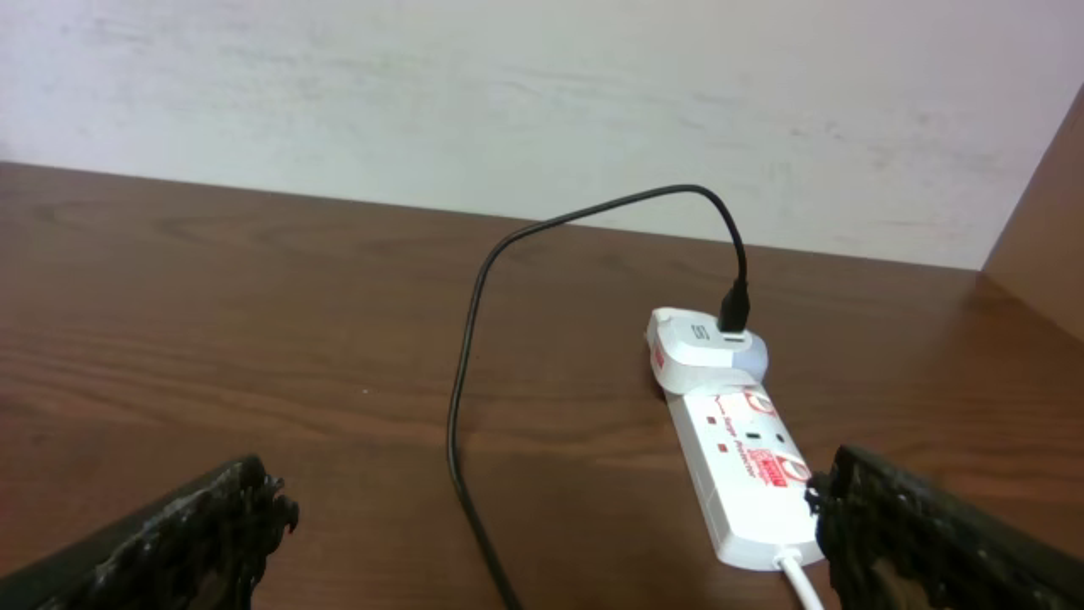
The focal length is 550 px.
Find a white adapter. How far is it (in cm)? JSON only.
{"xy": [708, 365], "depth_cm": 33.8}
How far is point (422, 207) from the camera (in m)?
0.609
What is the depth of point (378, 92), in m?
0.546
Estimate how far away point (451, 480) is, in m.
0.293
